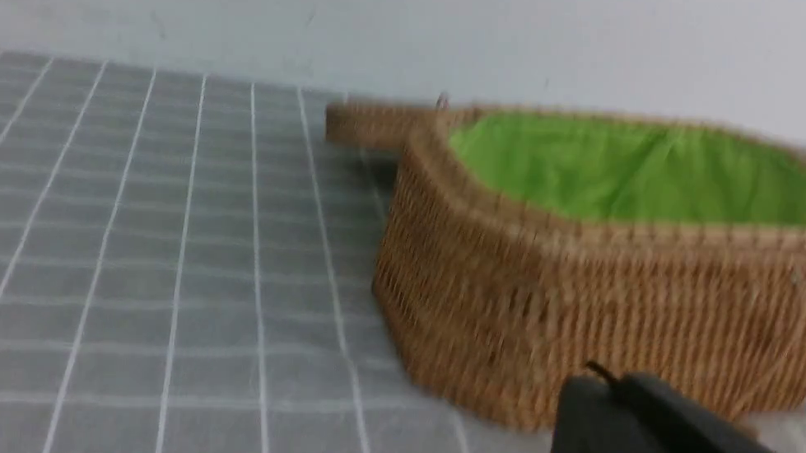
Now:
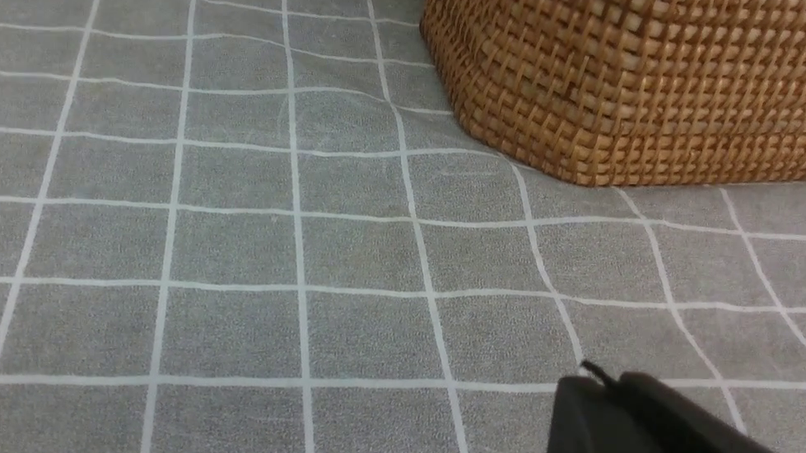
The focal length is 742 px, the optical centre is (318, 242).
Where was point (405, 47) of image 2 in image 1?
[359, 304]
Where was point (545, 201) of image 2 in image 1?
[481, 447]
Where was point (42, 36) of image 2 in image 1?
[49, 307]
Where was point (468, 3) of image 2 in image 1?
[407, 283]
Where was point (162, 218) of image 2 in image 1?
out of view
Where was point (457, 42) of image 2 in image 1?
[400, 310]
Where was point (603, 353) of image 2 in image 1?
out of view
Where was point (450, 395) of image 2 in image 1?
out of view
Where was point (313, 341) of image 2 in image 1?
out of view
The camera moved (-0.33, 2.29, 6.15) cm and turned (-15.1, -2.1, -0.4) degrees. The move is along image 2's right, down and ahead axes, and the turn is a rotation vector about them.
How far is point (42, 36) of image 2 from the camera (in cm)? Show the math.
Match in image 1: (49, 307)
Lens distortion: small
With the camera's turn undone = (49, 307) rotated by (15.1, 2.1, 0.4) degrees = (77, 109)
Disparity in y = 109 - 36 = 73 px
Pixels from centre = 109 - 242 = -133 px
Depth = (focal length * move down - pixels from centre * move ahead) / disparity = (742 * 2.29 - (-133) * 6.15) / 73 = (1699.18 - (-817.95)) / 73 = 2517.13 / 73 = 34.5 cm
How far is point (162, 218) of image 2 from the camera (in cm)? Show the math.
Match in image 1: out of view, so can't triangulate
Depth by eye: about 27.8 cm
